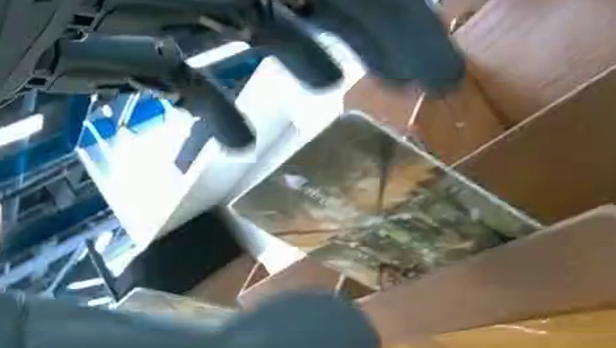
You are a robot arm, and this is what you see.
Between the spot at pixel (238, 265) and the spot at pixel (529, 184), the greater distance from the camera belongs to the spot at pixel (238, 265).
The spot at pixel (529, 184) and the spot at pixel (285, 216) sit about 56 mm from each other.
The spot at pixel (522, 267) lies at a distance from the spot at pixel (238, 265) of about 1030 mm.
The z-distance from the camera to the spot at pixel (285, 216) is 126 mm.
